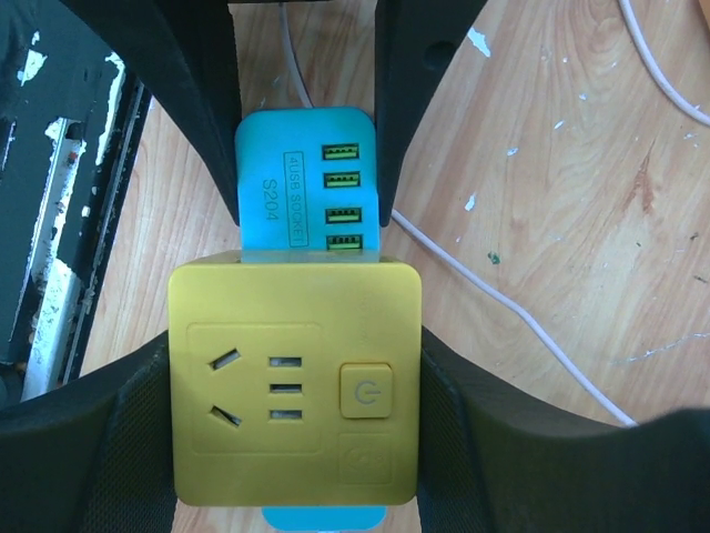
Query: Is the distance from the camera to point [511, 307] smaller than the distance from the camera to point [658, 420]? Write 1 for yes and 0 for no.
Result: 0
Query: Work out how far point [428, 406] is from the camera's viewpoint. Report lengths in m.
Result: about 0.107 m
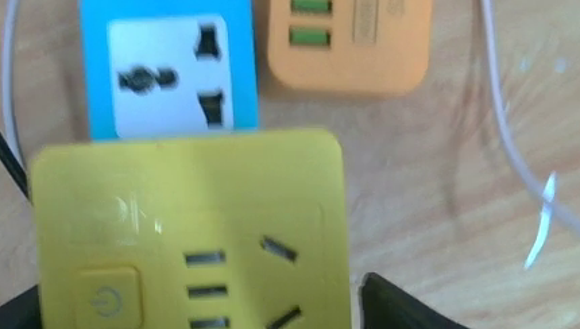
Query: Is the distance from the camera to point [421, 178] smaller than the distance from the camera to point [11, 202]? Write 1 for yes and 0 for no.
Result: 0
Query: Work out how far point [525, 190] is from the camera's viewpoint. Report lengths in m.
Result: about 0.221 m
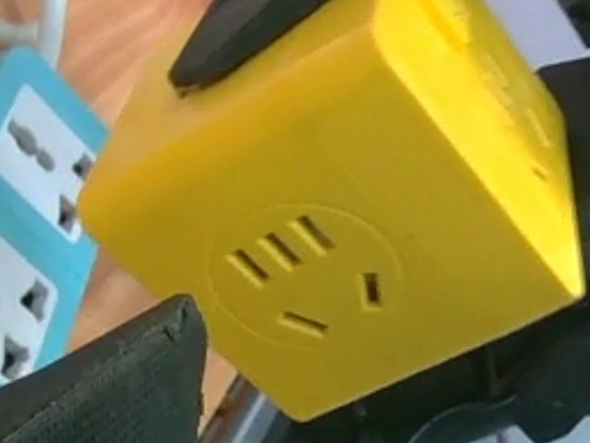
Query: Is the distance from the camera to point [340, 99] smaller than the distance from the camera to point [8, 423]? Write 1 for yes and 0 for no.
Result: 0
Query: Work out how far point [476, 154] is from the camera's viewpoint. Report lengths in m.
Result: about 0.144 m
